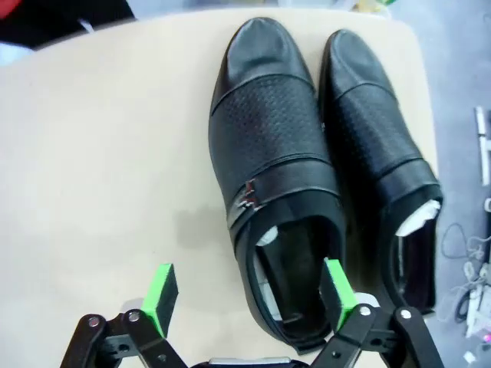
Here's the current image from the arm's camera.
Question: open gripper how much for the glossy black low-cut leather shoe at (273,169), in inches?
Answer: 3.2

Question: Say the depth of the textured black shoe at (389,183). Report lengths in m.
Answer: 0.184

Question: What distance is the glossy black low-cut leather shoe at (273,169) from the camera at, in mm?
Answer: 179

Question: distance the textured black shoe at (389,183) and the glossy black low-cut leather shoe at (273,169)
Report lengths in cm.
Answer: 8.7

